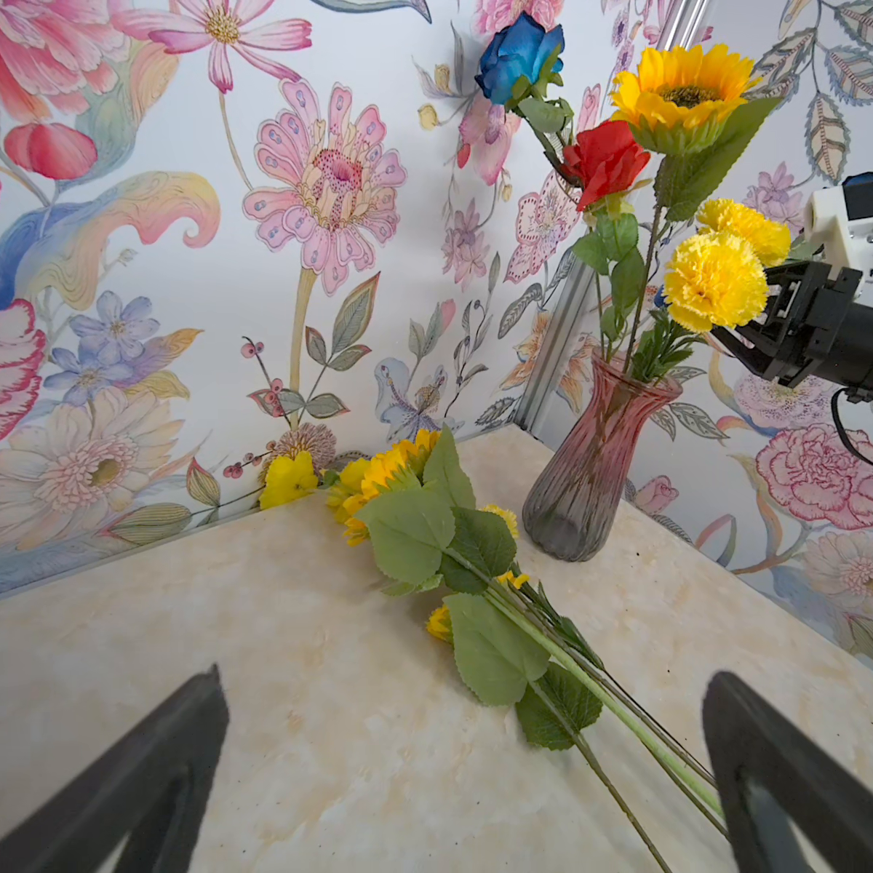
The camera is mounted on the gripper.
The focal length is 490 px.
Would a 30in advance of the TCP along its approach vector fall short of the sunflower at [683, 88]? no
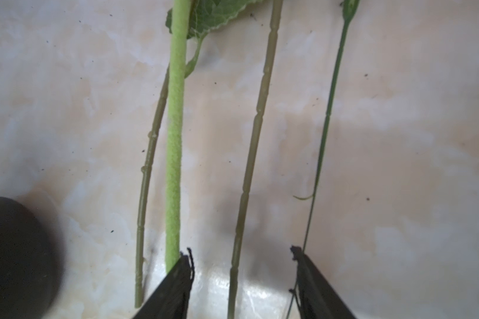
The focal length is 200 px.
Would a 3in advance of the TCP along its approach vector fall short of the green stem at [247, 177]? no
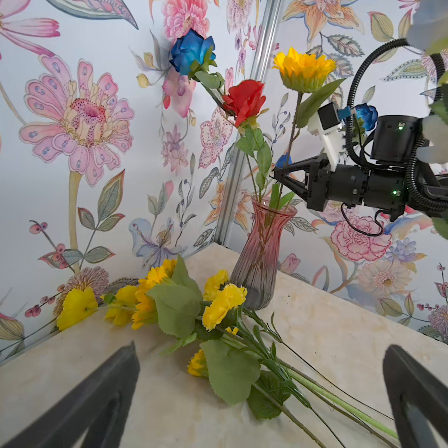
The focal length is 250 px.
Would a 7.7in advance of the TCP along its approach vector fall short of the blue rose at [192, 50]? yes
